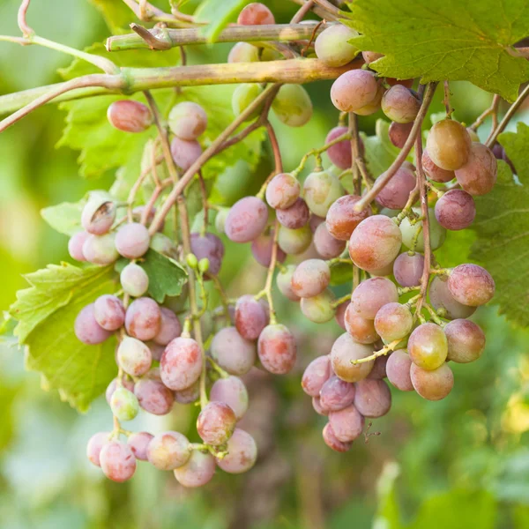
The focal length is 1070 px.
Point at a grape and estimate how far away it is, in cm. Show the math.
Position in the image: (375, 242)
Endpoints: (359, 267), (391, 219)
Size in the image = sqrt((391 - 359)**2 + (267 - 219)**2) = 58 px
Actual size ~ 2.2 cm
Distance from the camera = focal length * actual size / size in the image = 1070 * 2.2 / 58 = 40.6 cm
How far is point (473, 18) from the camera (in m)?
0.399
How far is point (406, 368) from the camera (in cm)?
42.5
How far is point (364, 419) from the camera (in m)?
0.472
